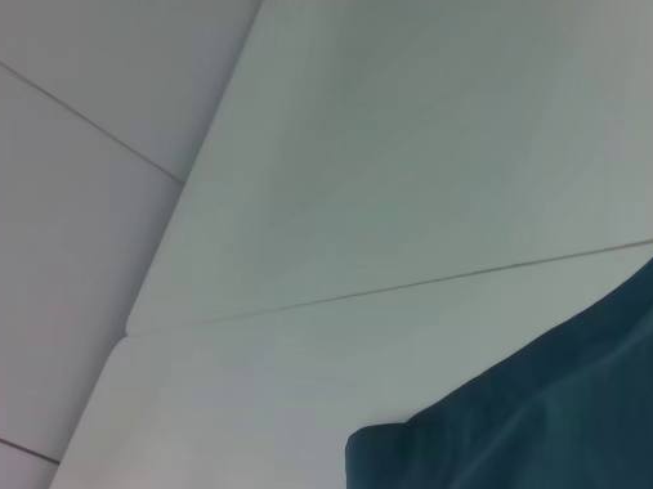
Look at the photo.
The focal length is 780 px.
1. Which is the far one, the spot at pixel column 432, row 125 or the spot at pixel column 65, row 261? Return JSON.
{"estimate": "spot at pixel column 65, row 261"}
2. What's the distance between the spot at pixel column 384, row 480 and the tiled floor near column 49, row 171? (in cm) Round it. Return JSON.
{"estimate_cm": 62}
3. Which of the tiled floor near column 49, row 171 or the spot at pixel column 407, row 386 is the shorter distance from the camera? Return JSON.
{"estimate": "spot at pixel column 407, row 386"}
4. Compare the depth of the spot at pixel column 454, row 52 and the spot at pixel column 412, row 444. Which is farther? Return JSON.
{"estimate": "spot at pixel column 454, row 52"}
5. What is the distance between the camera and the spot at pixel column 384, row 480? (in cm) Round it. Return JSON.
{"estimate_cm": 51}
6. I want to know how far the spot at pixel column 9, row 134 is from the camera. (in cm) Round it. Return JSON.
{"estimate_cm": 92}
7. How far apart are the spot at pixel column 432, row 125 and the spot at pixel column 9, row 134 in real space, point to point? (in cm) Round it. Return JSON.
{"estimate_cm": 52}
